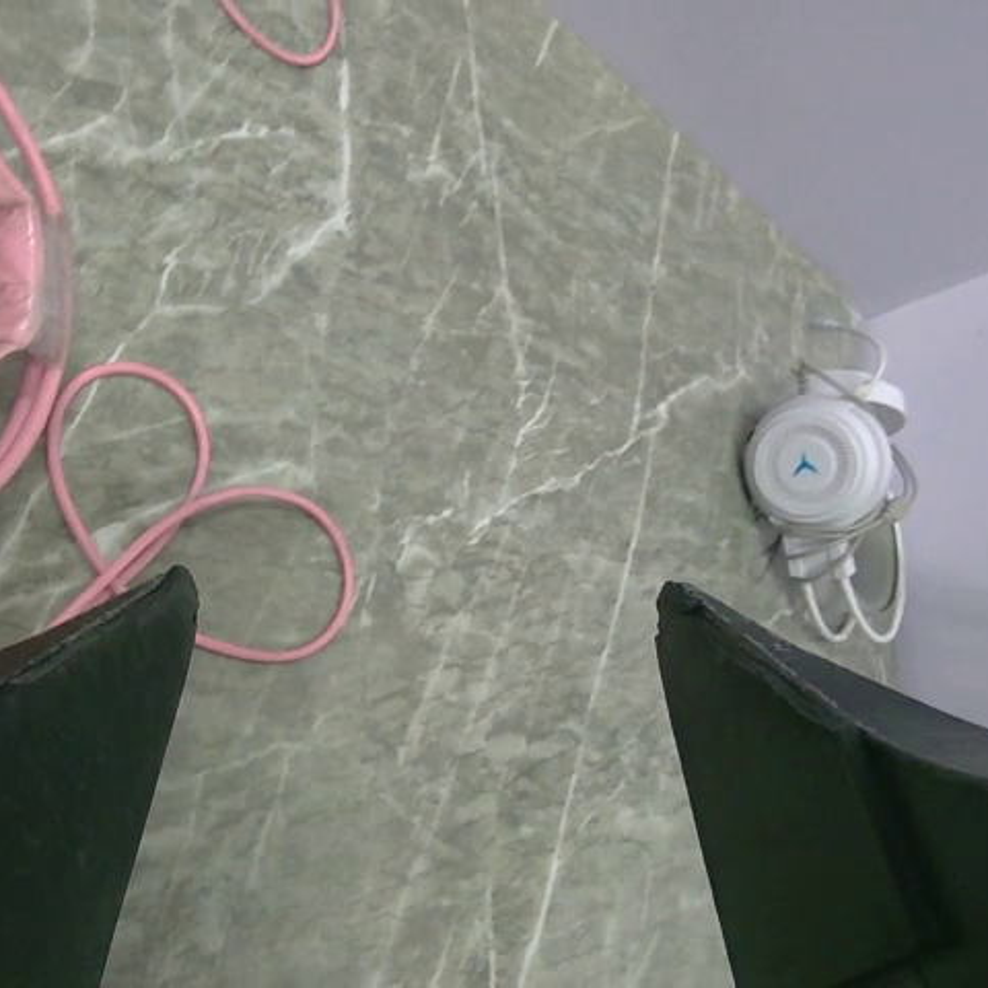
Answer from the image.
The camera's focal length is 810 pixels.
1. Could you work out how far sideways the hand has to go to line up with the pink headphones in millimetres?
left: 129
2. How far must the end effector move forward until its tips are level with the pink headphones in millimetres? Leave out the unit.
126
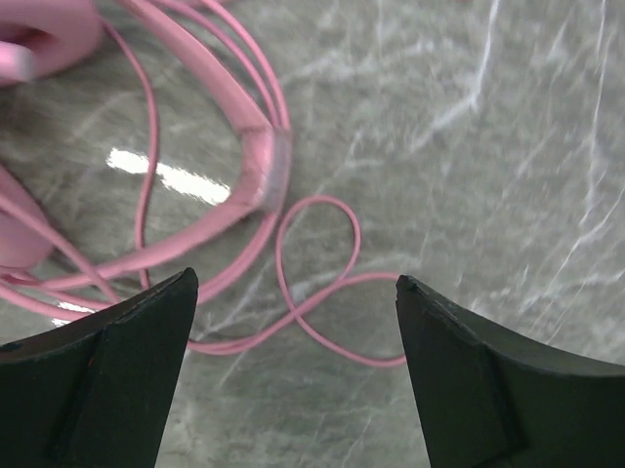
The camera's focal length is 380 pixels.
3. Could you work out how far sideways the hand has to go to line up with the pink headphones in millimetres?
left: 128
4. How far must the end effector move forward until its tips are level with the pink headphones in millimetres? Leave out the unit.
115
